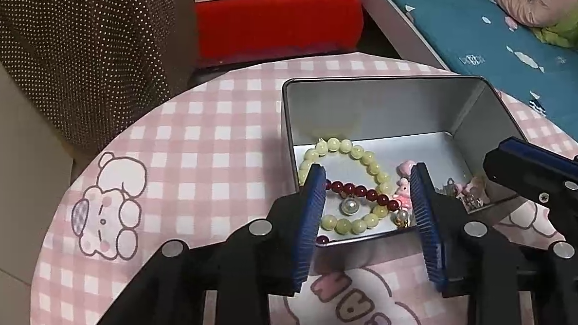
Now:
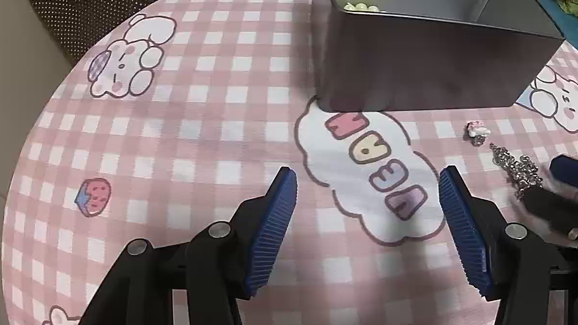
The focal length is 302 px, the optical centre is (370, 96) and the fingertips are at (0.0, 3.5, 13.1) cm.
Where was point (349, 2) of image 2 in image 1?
[318, 139]
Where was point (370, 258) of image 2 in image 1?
out of view
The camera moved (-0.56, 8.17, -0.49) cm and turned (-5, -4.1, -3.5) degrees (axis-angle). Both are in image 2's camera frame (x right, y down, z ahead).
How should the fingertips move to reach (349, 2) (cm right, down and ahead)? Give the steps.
In image 1: (318, 139)
Lens distortion: small
With the camera's turn undone = (318, 139) rotated by (5, 4.1, 3.5) degrees = (339, 110)
Shift in y = 110 - 2 = 108 px
Pixels from centre = 110 - 96 = 14 px
Depth = (focal length · move down - pixels from centre · move ahead) / shift = (302 · 8.17 - 14 · (-0.49)) / 108 = (2467.34 - (-6.86)) / 108 = 2474.2 / 108 = 22.9 cm
Right of the camera ≈ -1.7 cm
Down from the camera ≈ -7.4 cm
Offset = (right, down, depth) - fingertips = (-1.7, -7.4, 22.9) - (0.0, 3.5, 13.1) = (-1.7, -10.9, 9.8) cm
Would the fingertips close on that exact spot? no
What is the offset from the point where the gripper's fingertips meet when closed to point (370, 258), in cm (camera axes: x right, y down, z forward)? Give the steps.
In image 1: out of view, so can't triangulate
Estimated depth ≈ 12.5 cm
Right of the camera ≈ 0.0 cm
Down from the camera ≈ 7.4 cm
Offset = (right, down, depth) - fingertips = (0.0, 7.4, 12.5) - (0.0, 3.5, 13.1) = (0.0, 3.9, -0.6) cm
Would the fingertips close on that exact spot? no
